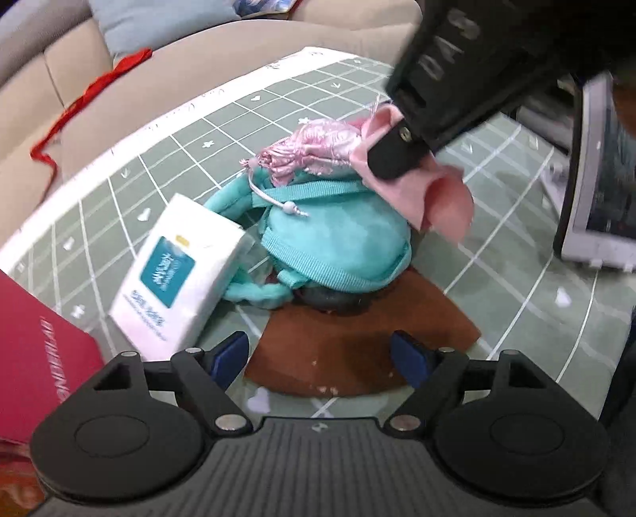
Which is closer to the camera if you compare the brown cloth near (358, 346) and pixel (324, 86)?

The brown cloth near (358, 346)

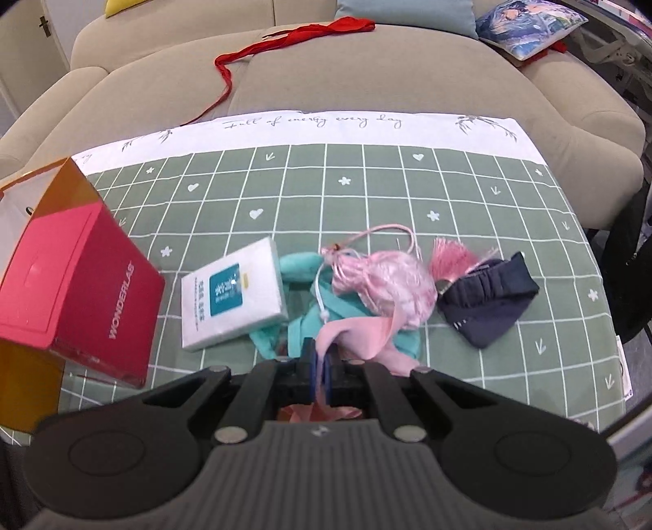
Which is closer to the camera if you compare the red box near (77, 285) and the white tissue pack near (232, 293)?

The red box

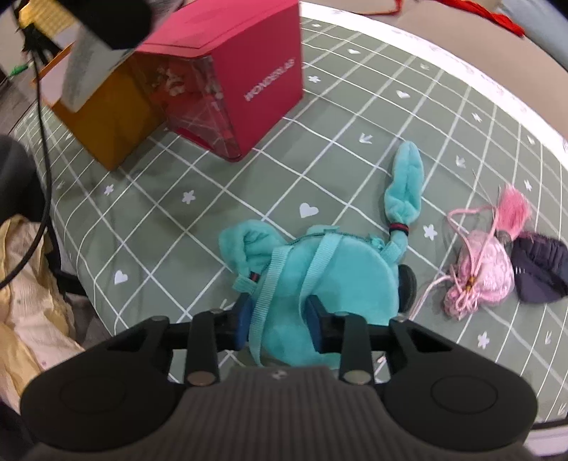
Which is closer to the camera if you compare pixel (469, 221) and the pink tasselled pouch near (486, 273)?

The pink tasselled pouch near (486, 273)

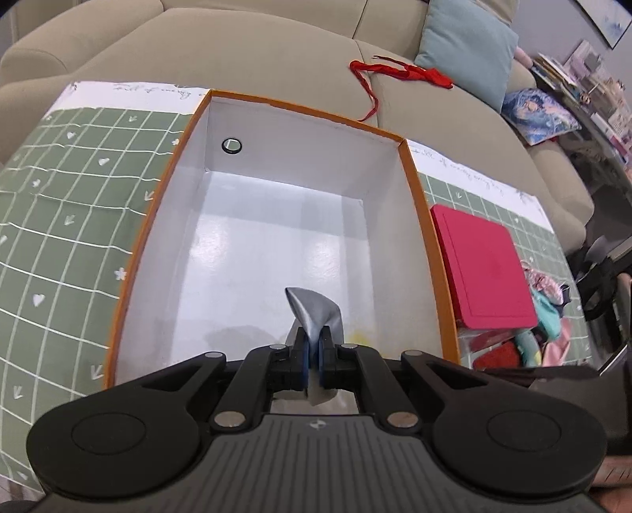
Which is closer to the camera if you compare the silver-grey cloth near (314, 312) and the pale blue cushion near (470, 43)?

The silver-grey cloth

